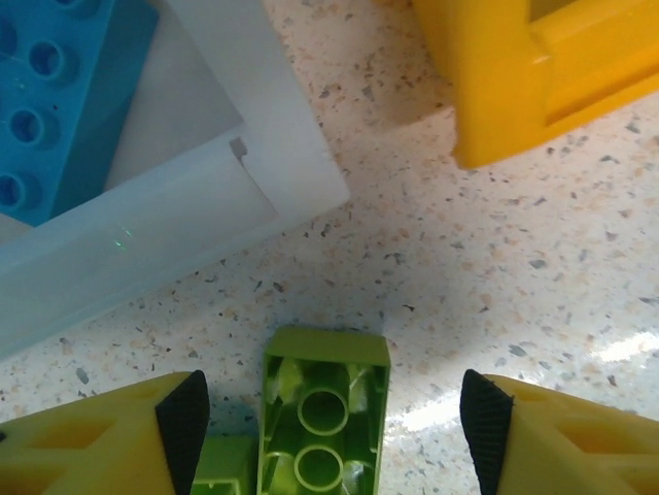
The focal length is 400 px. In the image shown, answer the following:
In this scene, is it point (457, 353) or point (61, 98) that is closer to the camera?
point (61, 98)

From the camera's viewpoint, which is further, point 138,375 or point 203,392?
point 138,375

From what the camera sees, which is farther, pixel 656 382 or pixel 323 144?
pixel 656 382

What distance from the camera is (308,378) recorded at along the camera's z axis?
10.5 centimetres

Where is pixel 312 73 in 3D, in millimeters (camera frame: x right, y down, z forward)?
(-5, -48, 111)

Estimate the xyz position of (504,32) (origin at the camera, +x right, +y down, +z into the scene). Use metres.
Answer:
(0.025, -0.031, 0.058)

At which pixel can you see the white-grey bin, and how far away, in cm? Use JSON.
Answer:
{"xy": [206, 206], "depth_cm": 7.8}

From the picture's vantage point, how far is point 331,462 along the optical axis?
0.106 meters

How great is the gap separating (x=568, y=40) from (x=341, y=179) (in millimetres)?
45

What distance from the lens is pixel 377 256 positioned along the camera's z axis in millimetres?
117

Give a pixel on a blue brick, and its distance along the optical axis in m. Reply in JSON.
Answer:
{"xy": [62, 103], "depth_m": 0.095}

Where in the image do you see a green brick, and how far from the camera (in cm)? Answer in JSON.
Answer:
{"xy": [324, 413], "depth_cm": 10.5}

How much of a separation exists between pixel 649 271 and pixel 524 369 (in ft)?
0.146

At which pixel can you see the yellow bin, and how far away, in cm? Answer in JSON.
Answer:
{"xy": [515, 93], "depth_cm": 6.8}

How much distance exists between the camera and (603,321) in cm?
11.5

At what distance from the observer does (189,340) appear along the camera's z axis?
0.124m

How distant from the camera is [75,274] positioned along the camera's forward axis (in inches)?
3.24

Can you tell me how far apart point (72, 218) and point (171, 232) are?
0.018 metres

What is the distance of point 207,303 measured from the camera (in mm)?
122

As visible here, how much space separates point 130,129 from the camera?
11.5 cm

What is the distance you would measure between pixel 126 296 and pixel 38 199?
3.5 cm
